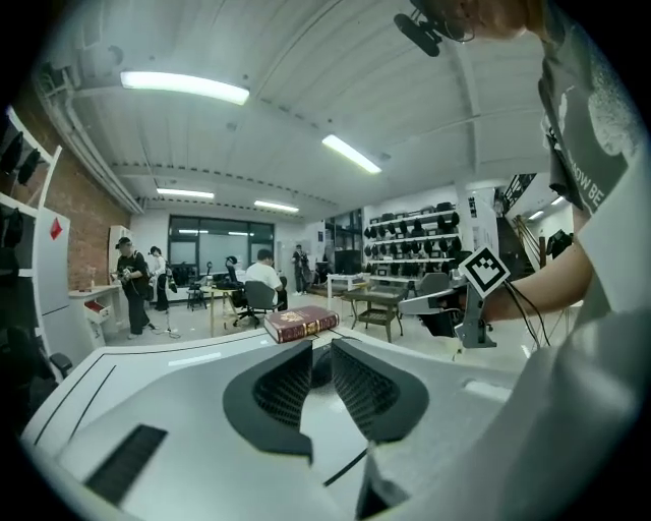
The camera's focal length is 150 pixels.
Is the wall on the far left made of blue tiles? No, the wall on the far left is brown brick.
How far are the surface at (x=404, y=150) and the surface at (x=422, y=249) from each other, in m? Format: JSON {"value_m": 1.86}
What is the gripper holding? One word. Nothing
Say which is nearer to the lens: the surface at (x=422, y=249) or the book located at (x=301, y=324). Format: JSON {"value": "book located at (x=301, y=324)"}
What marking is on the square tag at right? A black and white blocky pattern
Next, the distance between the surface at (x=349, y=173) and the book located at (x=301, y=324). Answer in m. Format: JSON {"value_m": 3.36}
